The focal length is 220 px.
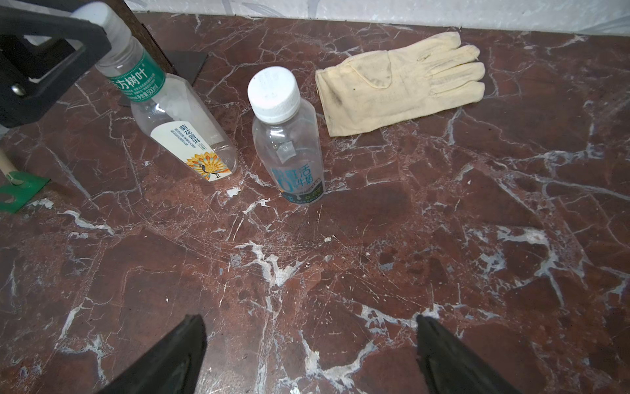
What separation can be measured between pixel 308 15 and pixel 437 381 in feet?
1.912

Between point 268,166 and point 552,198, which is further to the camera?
point 552,198

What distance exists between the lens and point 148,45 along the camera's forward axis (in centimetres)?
38.2

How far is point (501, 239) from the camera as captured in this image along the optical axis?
0.260 meters

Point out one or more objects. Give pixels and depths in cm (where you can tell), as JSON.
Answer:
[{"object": "rounder blue-label bottle", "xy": [289, 143], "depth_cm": 19.6}, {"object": "white cap", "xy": [273, 92], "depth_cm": 16.9}, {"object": "green neck band", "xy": [142, 79]}]

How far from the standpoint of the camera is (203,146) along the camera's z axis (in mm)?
291

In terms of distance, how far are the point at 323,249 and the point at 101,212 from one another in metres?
0.362

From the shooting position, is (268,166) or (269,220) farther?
(269,220)

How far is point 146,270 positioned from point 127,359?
0.324ft

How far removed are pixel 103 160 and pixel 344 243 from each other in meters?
0.442

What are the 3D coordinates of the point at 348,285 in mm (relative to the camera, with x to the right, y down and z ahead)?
(49, 97, 266)

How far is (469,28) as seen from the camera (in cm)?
37.9

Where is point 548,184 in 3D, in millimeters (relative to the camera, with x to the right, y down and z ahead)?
(298, -17, 274)

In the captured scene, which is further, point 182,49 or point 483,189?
point 182,49

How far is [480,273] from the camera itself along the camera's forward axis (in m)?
0.251

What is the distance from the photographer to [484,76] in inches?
13.44

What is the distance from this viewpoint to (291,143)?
0.645 ft

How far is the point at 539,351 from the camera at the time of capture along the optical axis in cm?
22.0
